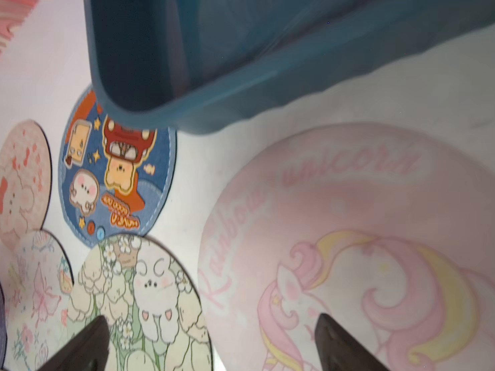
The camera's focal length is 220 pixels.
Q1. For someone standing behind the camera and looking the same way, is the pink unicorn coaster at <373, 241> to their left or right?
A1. right

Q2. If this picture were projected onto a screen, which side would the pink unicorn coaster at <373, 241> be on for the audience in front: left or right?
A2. right

